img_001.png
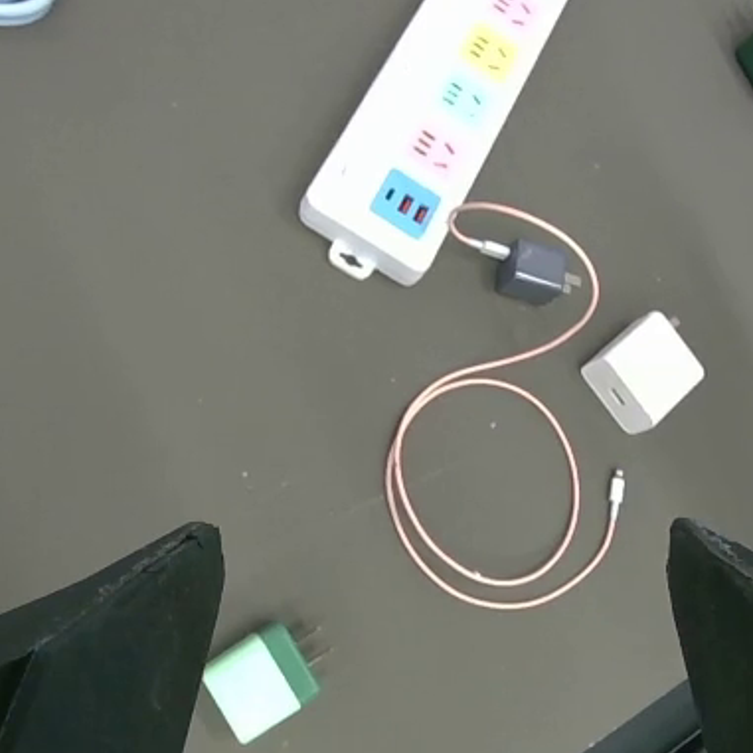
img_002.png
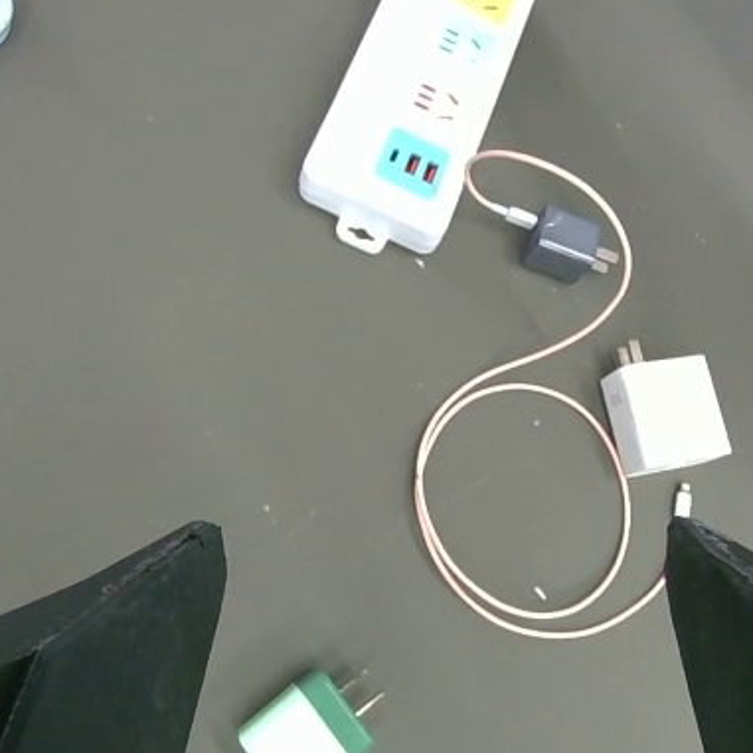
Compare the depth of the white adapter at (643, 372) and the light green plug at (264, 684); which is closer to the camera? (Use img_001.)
the light green plug
